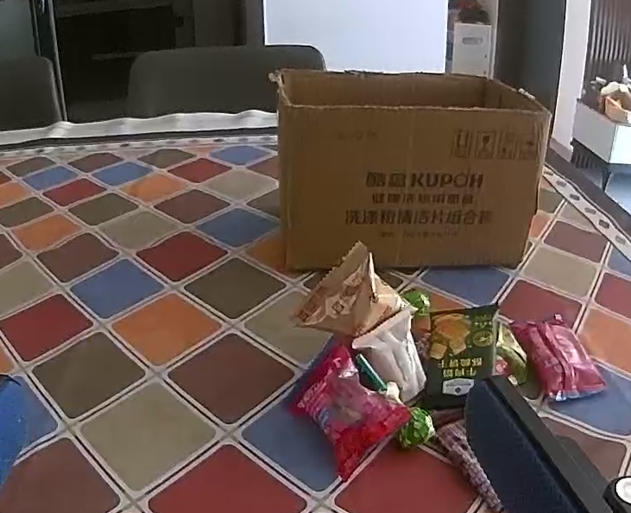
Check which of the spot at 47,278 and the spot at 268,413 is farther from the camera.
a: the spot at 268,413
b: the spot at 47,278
b
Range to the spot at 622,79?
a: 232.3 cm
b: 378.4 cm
a
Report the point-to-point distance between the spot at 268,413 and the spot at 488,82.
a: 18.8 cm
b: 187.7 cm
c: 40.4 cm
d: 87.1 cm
c
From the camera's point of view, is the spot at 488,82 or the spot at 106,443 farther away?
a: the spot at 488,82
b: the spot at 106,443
a
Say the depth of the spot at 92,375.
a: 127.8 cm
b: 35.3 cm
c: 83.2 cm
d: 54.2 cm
b
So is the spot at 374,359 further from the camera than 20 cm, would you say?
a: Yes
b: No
a
